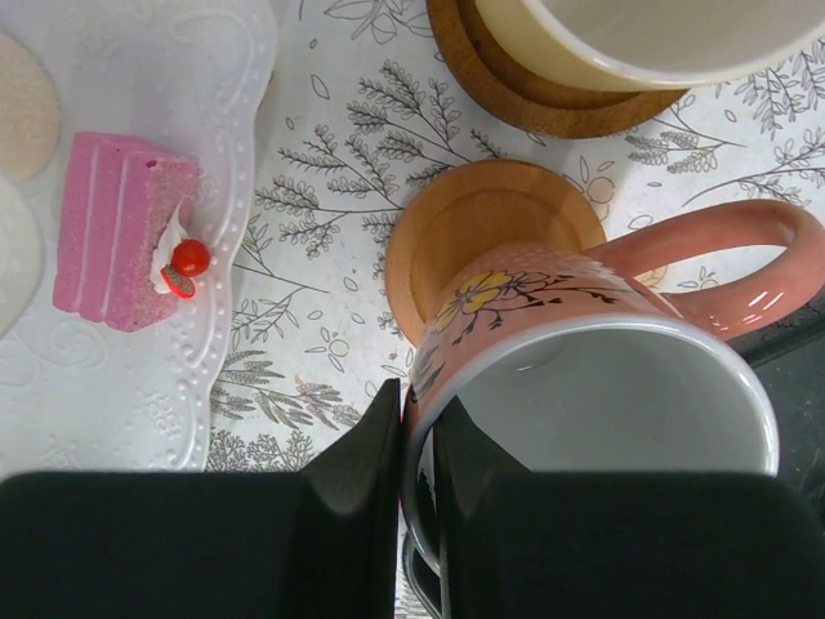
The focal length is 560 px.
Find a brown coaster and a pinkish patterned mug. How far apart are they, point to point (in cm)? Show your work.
Brown coaster: pixel (500, 200), depth ≈ 21.4 cm
Pinkish patterned mug: pixel (588, 364), depth ≈ 16.8 cm
Offset across the image ≈ 6.3 cm
Depth offset = 21.4 - 16.8 = 4.6 cm
Total distance = √(offset across the image² + depth offset²) = √(6.3² + 4.6²) = 7.8 cm
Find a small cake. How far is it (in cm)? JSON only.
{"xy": [132, 181], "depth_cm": 18.5}
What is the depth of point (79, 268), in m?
0.197
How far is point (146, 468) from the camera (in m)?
0.255
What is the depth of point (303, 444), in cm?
25.6
